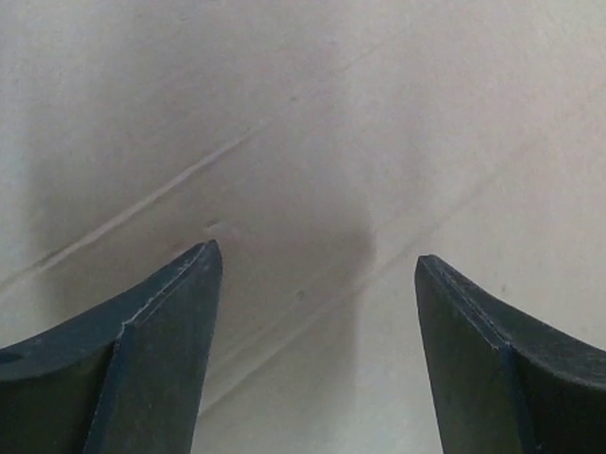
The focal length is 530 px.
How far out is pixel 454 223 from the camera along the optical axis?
17.8cm

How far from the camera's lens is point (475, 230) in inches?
7.14

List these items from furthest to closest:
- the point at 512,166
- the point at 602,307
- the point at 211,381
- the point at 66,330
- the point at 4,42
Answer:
the point at 602,307
the point at 512,166
the point at 211,381
the point at 4,42
the point at 66,330

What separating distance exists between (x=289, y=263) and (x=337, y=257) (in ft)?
0.05

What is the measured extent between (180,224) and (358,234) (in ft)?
0.18

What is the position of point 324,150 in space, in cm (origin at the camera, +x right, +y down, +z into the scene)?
(0.7, -2.3, 16.0)

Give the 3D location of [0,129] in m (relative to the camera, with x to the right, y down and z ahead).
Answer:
(-0.075, -0.024, 0.131)

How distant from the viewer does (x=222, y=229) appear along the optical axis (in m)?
0.15

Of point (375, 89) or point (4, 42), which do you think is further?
point (375, 89)

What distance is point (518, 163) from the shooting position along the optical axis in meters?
0.18

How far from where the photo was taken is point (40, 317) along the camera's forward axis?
5.45 inches

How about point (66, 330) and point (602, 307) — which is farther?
point (602, 307)

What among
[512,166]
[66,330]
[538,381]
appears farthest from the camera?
[512,166]

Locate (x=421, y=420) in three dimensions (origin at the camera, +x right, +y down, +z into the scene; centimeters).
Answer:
(4.0, 6.5, 18.1)

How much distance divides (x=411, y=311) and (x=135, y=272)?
8.8 cm

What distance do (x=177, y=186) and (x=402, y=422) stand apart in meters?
0.11

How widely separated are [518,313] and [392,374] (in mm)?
83

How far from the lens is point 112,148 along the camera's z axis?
14.0cm

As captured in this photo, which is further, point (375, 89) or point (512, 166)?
point (512, 166)

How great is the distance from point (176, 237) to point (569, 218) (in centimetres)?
14.3

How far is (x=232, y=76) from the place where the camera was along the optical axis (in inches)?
5.86

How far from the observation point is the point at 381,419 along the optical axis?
0.17 m

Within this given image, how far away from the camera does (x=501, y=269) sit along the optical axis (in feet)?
0.61
